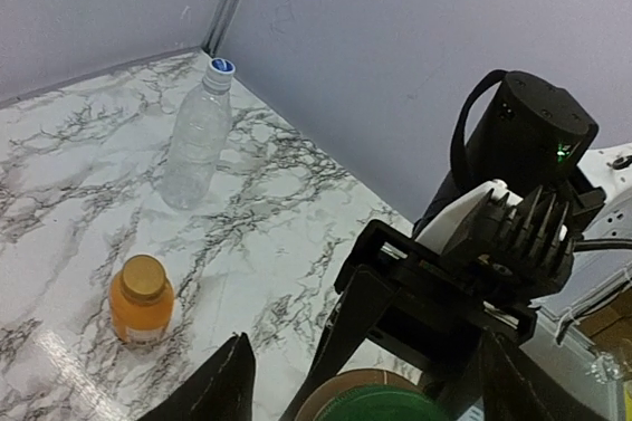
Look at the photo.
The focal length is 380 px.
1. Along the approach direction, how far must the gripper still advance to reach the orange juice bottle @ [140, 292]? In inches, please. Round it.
5 in.
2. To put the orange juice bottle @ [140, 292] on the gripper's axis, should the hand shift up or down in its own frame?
Down.
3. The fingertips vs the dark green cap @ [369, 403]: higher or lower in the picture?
Higher.
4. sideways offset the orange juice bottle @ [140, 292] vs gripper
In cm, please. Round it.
Left 18 cm.
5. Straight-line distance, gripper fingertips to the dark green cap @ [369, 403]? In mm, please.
13 mm.
